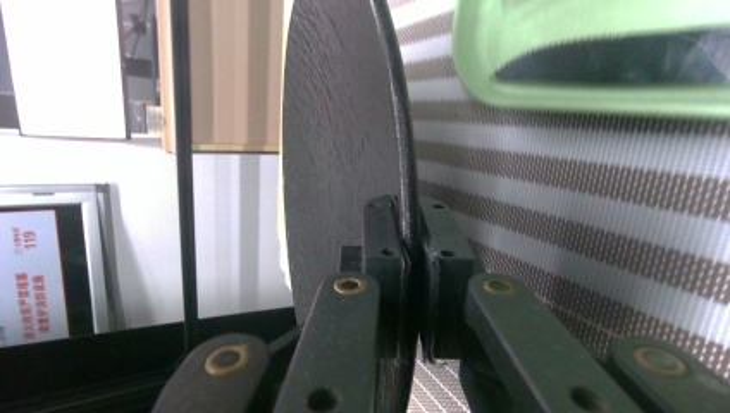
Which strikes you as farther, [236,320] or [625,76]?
[236,320]

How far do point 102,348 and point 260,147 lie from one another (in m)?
0.830

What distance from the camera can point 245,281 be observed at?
1.495 metres

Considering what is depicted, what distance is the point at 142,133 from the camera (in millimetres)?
1617

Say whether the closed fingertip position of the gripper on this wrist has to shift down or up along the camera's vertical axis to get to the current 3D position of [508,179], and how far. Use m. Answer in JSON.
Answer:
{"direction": "up", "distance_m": 0.019}

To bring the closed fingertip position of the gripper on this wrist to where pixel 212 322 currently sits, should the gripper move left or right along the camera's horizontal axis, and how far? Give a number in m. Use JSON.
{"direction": "left", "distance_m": 0.501}

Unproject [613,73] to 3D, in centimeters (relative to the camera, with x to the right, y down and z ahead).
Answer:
(8.1, -4.4, 12.1)

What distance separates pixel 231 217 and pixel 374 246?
1.440m

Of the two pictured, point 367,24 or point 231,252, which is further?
point 231,252

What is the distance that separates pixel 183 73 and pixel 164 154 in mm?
347

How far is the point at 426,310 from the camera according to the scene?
0.255 feet

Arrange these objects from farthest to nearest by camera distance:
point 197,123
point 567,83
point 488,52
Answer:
1. point 197,123
2. point 488,52
3. point 567,83

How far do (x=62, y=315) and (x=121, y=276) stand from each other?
7.59 inches

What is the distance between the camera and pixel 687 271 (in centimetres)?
11.0

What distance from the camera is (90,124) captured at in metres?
1.489

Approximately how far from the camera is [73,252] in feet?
3.844

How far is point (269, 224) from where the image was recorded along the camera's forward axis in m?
1.492

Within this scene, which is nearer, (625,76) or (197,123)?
(625,76)

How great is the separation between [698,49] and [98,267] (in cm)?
148.7

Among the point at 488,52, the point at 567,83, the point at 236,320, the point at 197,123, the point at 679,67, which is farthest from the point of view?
the point at 197,123

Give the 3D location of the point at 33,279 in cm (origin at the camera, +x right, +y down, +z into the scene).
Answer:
(-101.8, 22.4, 113.6)

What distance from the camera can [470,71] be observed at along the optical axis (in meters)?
0.168

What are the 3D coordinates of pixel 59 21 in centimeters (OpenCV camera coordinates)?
(-114.9, -69.6, 139.3)

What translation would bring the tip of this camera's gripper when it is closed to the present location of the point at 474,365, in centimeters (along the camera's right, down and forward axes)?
(1.1, 2.3, -4.1)

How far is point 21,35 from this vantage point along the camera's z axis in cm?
135.4

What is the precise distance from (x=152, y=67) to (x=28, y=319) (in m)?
1.071

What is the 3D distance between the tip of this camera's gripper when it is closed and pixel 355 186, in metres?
0.058
